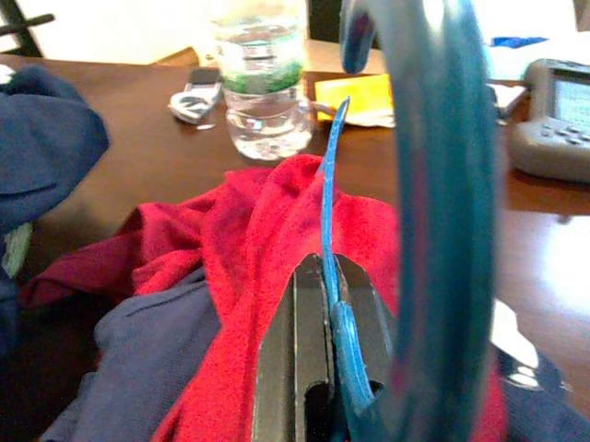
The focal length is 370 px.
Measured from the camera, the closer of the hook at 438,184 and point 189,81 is the hook at 438,184.
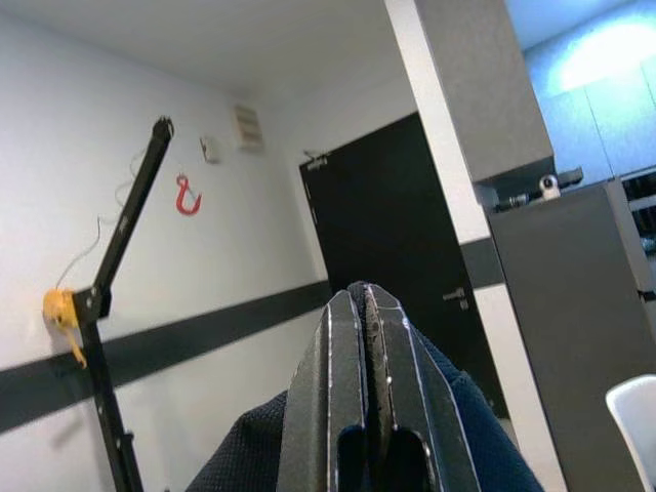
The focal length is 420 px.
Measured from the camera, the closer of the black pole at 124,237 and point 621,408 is point 621,408.
